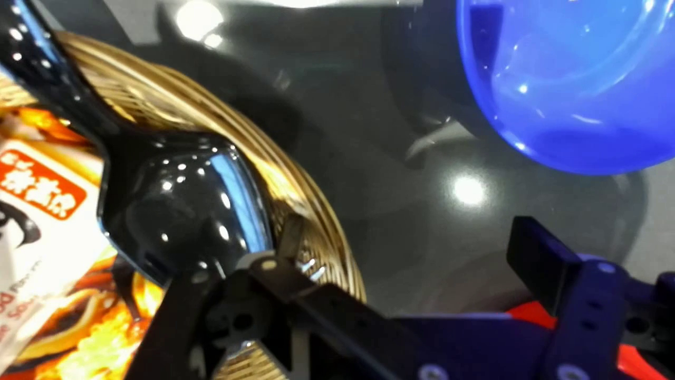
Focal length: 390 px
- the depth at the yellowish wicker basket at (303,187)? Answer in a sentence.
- The yellowish wicker basket at (303,187) sits about 151 mm away.
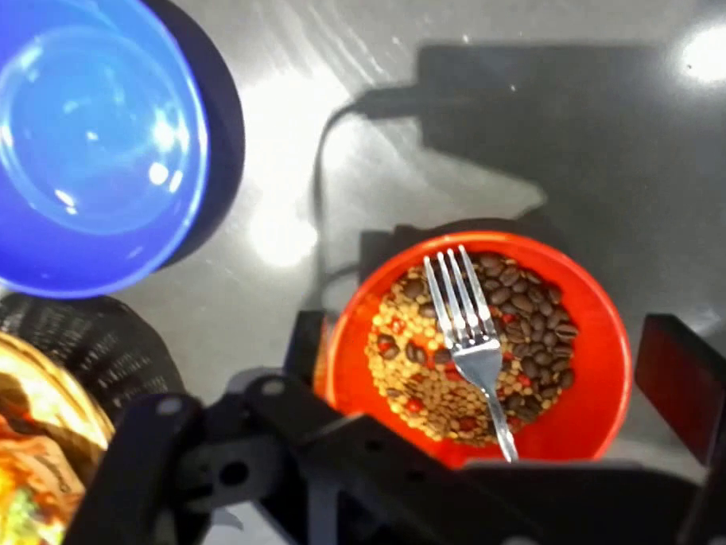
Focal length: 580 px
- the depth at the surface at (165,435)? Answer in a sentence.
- The surface at (165,435) sits about 100 mm away.
